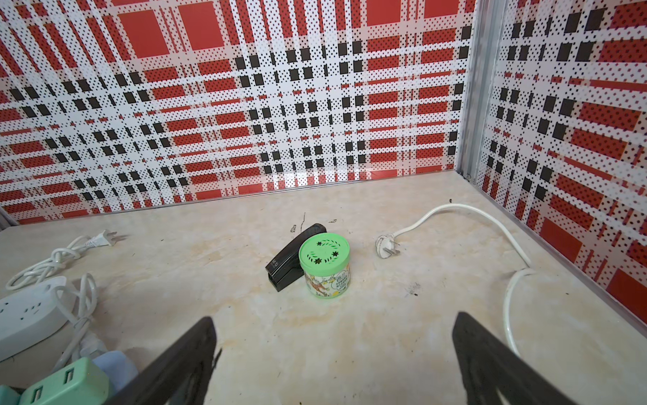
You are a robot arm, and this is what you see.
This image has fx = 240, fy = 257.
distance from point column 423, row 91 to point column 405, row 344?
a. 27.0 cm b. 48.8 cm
b.
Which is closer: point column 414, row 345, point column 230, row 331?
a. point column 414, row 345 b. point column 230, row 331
a.
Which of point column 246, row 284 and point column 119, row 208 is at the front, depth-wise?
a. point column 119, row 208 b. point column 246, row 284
b.
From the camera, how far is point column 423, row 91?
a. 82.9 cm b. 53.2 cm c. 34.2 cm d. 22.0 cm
b.
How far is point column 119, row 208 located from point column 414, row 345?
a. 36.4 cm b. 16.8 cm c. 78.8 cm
c.
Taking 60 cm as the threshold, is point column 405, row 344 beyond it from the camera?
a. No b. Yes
a.
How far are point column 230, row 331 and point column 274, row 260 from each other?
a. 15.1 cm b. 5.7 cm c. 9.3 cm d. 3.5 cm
c.
